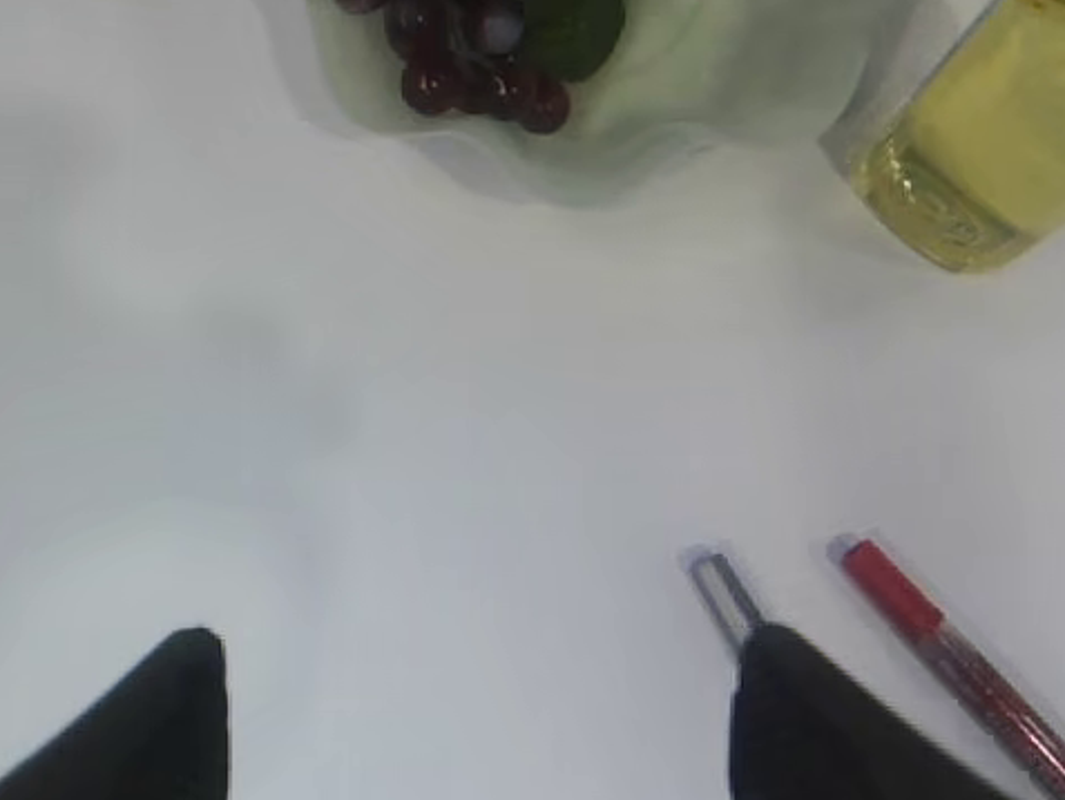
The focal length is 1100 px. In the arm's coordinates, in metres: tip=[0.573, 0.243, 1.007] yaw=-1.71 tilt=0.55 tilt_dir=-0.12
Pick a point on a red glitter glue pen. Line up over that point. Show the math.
Red glitter glue pen: pixel (996, 705)
Spot straight below the gripper: (476, 648)
Error right in the image ≈ 0.163 m
Error up in the image ≈ -0.015 m
Image right, in the arm's axes = (cos(yaw), sin(yaw)) = (cos(-1.71), sin(-1.71)) = (-0.139, -0.990)
Image up, in the arm's axes = (-sin(yaw), cos(yaw)) = (0.990, -0.139)
Move = error right × image right + error up × image up = 0.163 × (-0.139, -0.990) + (-0.015) × (0.990, -0.139) = (-0.038, -0.159) m
Goal = tip + move = (0.573, 0.243) + (-0.038, -0.159) = (0.535, 0.084) m
Length of the move = √((-0.038)² + (-0.159)²) = 0.163 m
Lined up to begin with (within 0.02 m)? 0.163 ≥ 0.02, so no
